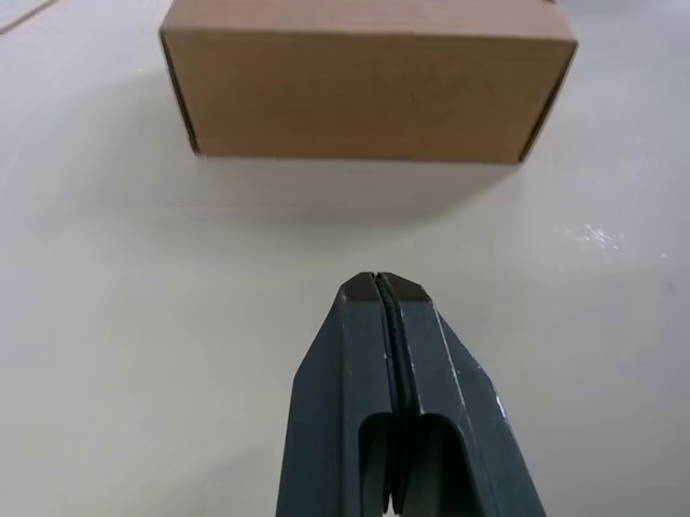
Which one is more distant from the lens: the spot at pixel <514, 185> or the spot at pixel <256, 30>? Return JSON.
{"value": "spot at pixel <514, 185>"}
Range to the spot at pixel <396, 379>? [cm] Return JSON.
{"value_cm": 6.2}
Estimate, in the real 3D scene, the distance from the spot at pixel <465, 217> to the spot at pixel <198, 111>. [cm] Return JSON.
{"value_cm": 12.2}
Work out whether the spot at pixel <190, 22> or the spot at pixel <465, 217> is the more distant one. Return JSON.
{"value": "spot at pixel <465, 217>"}
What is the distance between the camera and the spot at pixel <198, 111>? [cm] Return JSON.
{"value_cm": 17.9}
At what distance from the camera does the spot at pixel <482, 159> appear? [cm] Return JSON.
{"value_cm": 20.1}
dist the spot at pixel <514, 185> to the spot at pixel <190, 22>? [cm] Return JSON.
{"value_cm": 15.0}
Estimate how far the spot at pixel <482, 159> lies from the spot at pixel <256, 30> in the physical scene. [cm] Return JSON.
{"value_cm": 11.4}
